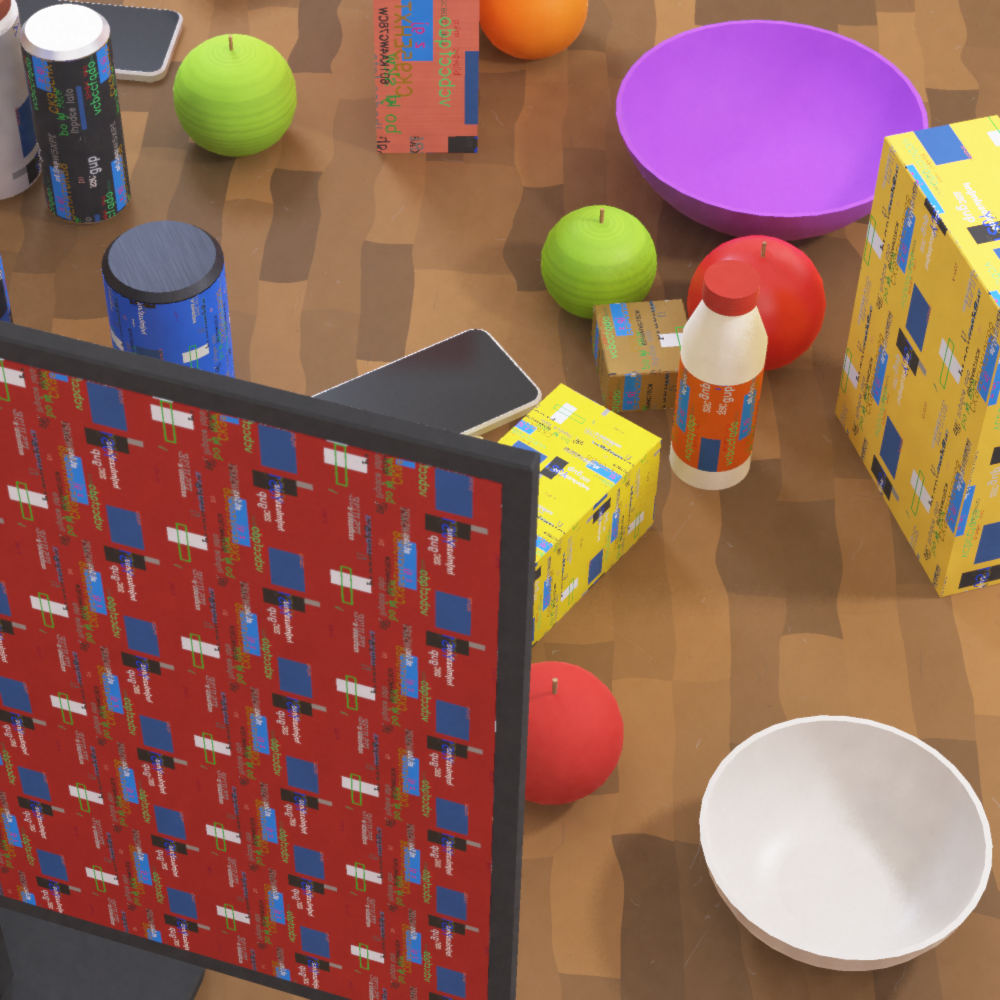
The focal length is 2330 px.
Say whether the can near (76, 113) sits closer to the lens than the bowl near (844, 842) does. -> No
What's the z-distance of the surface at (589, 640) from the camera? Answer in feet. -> I'd say 4.1 feet.
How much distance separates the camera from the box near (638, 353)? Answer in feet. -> Around 4.4 feet.
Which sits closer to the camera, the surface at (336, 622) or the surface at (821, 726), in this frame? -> The nearer one is the surface at (336, 622).
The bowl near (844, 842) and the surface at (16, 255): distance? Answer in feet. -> Estimated: 2.1 feet.
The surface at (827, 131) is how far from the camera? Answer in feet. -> Depth: 5.0 feet.
